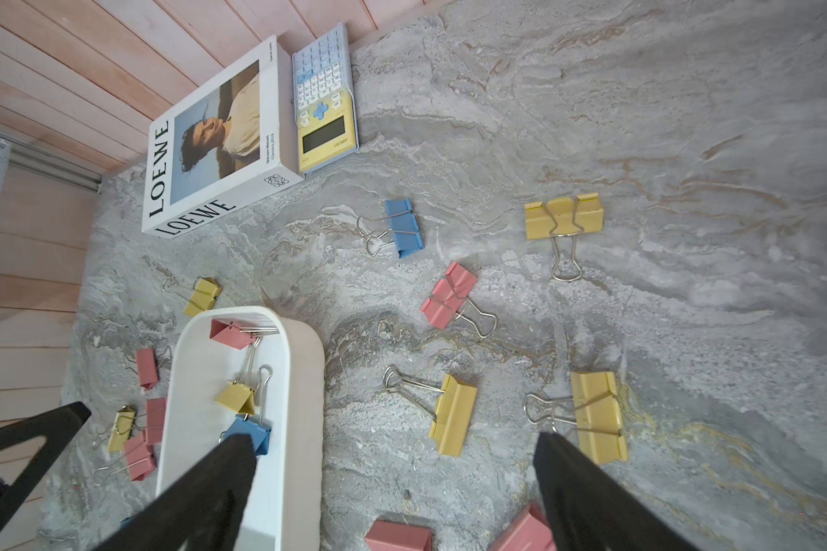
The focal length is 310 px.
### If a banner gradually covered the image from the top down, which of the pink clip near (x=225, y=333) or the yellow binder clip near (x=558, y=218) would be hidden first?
the yellow binder clip

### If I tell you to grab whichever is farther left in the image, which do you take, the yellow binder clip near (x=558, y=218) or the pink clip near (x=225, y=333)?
the pink clip

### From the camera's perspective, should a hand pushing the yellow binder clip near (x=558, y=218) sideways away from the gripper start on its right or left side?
left

